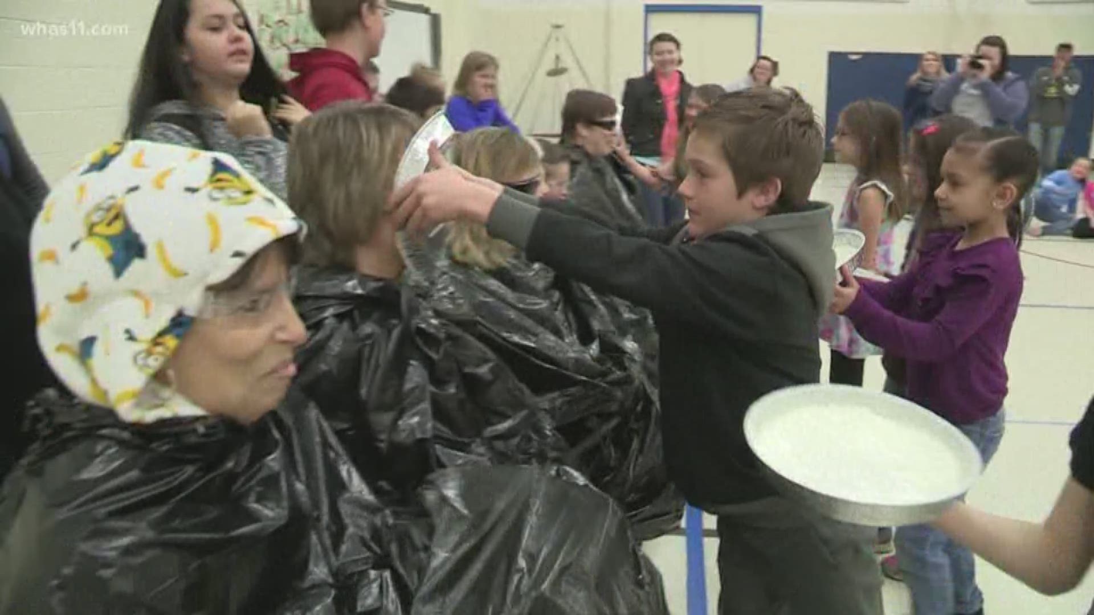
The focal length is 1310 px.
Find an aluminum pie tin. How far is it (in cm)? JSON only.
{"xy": [860, 454], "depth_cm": 136.1}
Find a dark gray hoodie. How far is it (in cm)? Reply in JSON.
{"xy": [703, 322], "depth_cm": 152.3}
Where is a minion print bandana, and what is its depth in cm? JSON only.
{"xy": [140, 264], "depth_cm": 119.7}
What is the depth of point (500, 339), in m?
1.741
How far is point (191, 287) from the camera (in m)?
1.214
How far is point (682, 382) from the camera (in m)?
1.625
